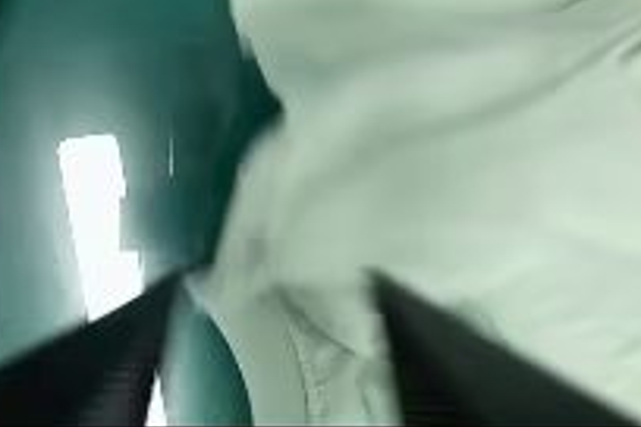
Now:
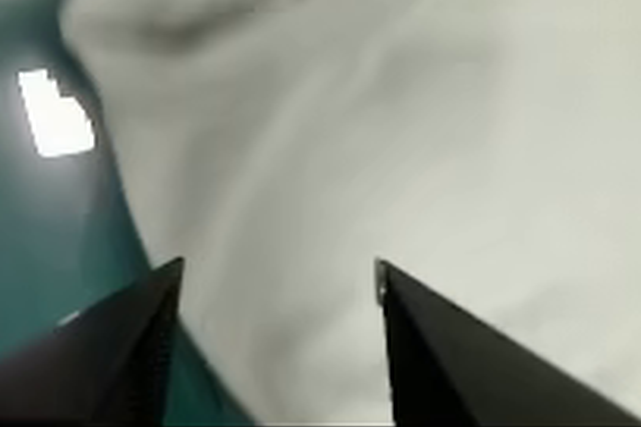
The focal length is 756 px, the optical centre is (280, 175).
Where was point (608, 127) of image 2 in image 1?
out of view
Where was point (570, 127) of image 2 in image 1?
out of view
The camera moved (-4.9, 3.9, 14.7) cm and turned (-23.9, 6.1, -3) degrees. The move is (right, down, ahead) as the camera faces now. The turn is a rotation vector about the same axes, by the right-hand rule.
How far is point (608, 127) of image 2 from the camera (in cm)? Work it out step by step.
In image 1: out of view, so can't triangulate
Depth ~ 28.0 cm
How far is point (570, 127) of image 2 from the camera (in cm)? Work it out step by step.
In image 1: out of view, so can't triangulate
Depth ~ 27.7 cm
